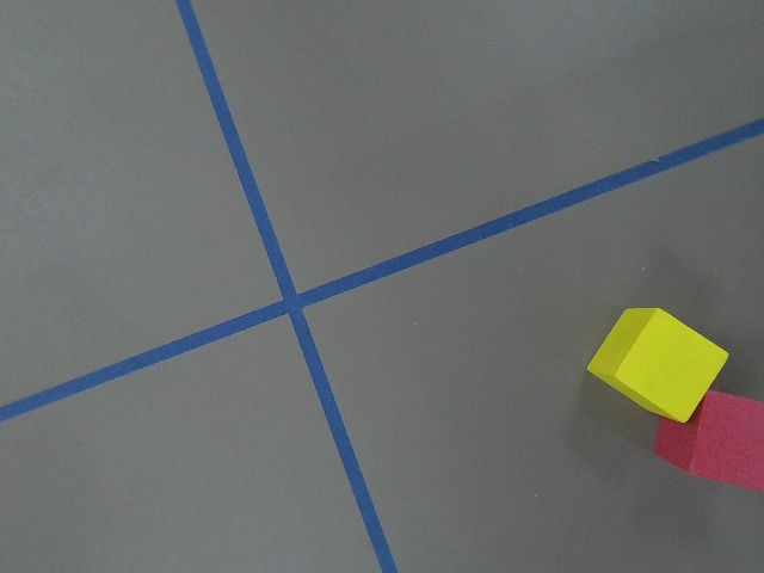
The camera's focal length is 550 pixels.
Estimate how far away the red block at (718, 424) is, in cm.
31.4
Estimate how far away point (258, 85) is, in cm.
39.0
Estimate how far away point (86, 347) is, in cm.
38.7
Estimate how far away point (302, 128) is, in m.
0.387
